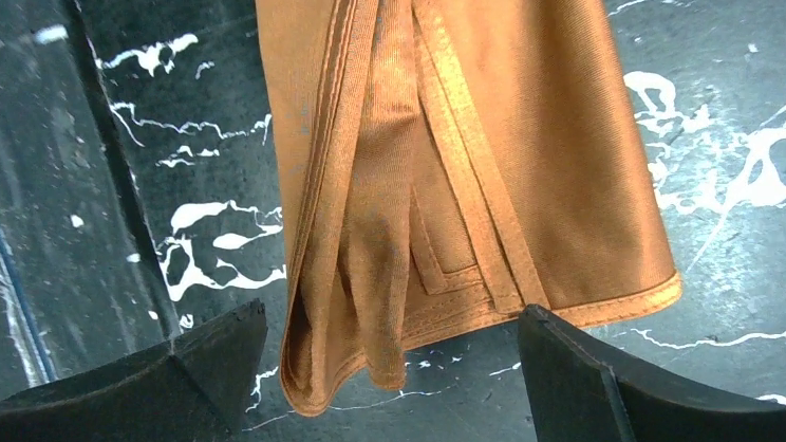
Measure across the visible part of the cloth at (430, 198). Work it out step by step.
Real size ≈ 13.0 cm
Edges: (282, 208), (651, 184)
Apparent size = sqrt((651 - 282)^2 + (208 - 184)^2) = 370 px
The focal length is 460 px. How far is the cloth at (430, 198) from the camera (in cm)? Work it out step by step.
Distance = focal length * real size / apparent size = 460 * 13.0 / 370 = 16.2 cm
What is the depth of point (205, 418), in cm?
10.4
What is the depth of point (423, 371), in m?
0.19
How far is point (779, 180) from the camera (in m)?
0.17
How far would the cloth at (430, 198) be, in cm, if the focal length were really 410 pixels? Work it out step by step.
Distance = focal length * real size / apparent size = 410 * 13.0 / 370 = 14.4 cm
